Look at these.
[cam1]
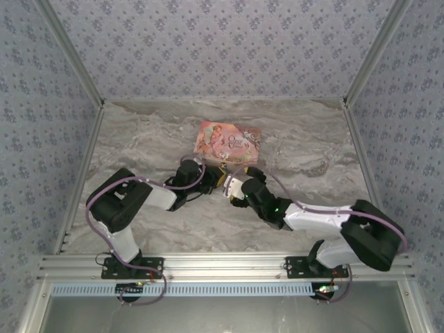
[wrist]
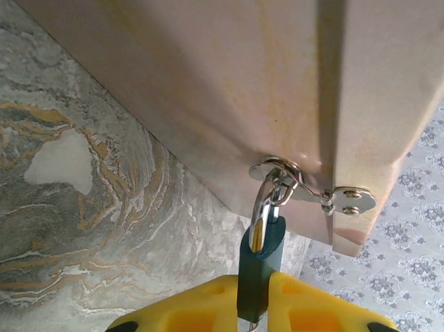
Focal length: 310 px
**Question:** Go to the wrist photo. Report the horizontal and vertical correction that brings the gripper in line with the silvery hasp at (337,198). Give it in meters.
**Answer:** Right 0.024 m, then up 0.029 m

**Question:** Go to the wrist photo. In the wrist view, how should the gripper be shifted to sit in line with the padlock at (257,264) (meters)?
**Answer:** Right 0.002 m, then up 0.016 m

